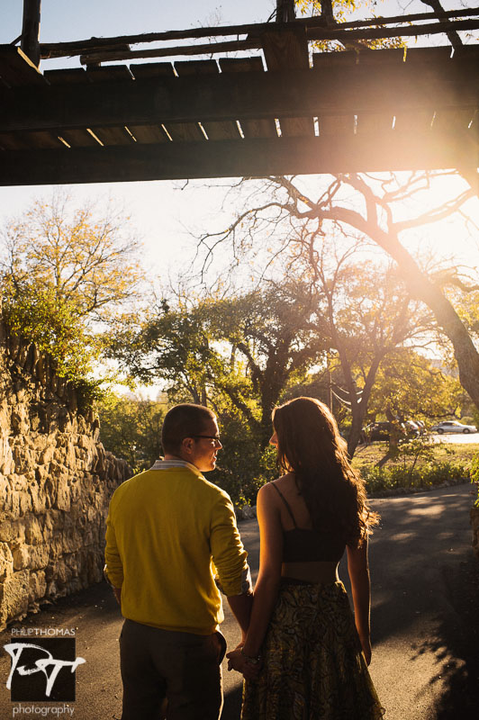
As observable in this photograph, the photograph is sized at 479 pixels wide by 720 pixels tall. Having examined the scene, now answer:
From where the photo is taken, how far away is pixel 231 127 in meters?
2.75

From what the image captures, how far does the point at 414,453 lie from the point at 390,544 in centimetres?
1094

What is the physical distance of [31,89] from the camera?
260 cm

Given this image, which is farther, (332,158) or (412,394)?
(412,394)

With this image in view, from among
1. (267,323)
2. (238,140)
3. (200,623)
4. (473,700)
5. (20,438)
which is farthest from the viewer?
(267,323)

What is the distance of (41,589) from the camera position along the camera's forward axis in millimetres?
5508

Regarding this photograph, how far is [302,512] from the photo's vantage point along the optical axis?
7.15ft

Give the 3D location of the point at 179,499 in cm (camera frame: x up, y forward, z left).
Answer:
(-57, 208, 25)

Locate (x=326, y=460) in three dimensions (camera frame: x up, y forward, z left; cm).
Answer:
(-45, 226, -39)

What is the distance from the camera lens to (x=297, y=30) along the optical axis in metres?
2.15

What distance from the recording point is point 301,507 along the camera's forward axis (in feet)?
7.17

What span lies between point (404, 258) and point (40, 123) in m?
4.50

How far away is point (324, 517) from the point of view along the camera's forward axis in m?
2.16

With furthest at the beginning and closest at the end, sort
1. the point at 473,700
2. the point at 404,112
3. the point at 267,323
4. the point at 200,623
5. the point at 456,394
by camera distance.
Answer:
the point at 456,394 > the point at 267,323 > the point at 473,700 > the point at 404,112 > the point at 200,623

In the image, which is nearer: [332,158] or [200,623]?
[200,623]

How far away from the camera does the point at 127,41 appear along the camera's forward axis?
8.44 feet

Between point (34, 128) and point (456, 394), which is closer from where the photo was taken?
point (34, 128)

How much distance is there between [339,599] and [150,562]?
827 mm

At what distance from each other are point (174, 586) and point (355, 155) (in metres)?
2.39

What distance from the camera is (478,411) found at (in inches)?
318

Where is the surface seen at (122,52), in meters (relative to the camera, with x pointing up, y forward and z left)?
(1.61, 2.65, 0.61)

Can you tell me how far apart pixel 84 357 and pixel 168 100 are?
457 cm

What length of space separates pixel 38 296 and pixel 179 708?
194 inches
